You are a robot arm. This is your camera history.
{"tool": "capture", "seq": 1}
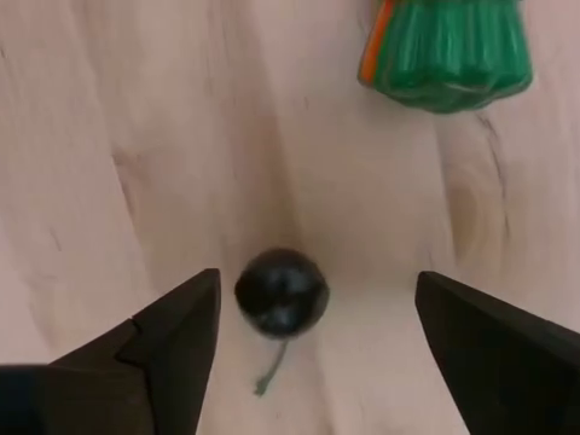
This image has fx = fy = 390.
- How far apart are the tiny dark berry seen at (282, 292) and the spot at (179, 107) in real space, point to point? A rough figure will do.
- 61mm
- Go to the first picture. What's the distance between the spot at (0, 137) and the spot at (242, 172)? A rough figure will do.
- 80mm
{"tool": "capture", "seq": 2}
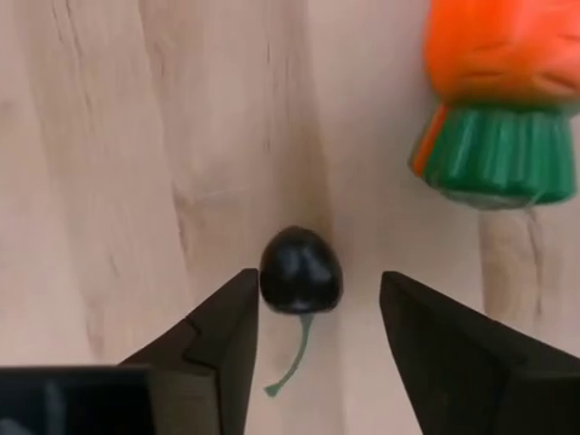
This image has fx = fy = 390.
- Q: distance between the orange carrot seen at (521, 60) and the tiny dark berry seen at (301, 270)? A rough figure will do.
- 72mm
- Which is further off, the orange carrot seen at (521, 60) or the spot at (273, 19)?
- the spot at (273, 19)
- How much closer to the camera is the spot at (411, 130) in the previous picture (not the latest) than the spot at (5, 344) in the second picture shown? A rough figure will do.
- 48mm
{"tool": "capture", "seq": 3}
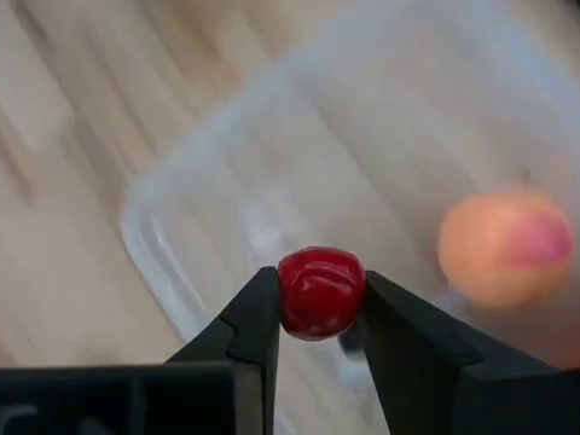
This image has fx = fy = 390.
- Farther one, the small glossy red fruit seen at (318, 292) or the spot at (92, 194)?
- the spot at (92, 194)
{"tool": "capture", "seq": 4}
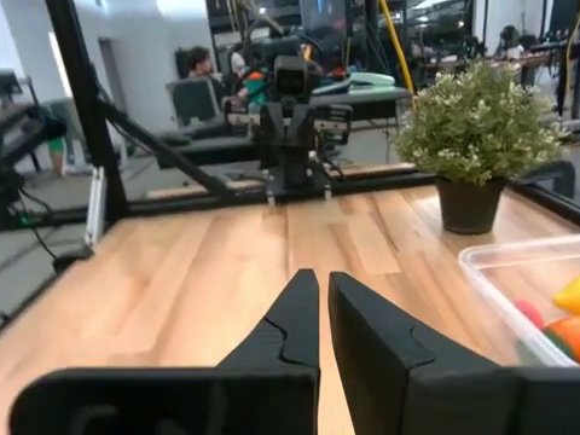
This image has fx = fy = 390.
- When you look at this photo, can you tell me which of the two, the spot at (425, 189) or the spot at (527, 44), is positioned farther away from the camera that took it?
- the spot at (527, 44)
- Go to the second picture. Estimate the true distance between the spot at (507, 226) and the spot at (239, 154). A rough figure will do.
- 83mm
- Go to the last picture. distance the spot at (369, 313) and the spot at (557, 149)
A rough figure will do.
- 483mm
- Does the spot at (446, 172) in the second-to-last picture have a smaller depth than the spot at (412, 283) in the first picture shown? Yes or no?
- no
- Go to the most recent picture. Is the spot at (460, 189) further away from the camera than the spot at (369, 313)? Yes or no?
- yes
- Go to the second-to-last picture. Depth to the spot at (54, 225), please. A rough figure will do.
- 251mm
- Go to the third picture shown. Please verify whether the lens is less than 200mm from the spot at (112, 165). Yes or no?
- no
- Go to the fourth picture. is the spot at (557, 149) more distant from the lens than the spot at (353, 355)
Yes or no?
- yes
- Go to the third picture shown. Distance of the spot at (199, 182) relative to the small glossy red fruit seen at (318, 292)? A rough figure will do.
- 157mm
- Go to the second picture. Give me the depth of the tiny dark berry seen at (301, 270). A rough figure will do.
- 114mm
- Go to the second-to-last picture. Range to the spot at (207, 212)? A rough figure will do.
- 238mm
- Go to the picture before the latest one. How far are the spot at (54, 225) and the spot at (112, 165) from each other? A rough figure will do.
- 57mm
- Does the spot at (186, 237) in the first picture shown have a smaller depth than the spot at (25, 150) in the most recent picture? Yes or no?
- yes
